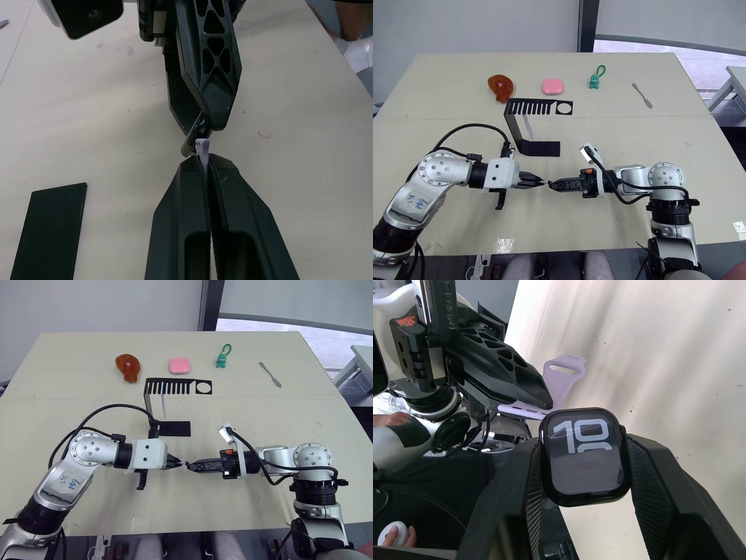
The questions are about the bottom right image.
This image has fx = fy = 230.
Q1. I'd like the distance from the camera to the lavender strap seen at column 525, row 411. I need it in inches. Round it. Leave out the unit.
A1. 4

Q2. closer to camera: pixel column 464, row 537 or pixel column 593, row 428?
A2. pixel column 464, row 537

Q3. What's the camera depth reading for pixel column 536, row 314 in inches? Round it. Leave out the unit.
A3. 18

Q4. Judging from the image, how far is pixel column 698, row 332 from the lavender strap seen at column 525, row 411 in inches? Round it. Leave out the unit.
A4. 4

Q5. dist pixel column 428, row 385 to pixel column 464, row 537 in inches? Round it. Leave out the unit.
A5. 4

